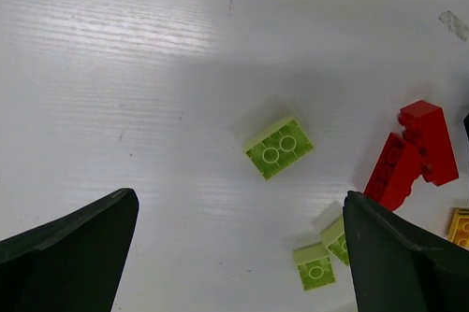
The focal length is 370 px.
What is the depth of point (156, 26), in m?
0.269
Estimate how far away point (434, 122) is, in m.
0.277
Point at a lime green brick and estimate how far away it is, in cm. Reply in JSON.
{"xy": [281, 144], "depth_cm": 28.8}
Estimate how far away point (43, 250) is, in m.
0.086
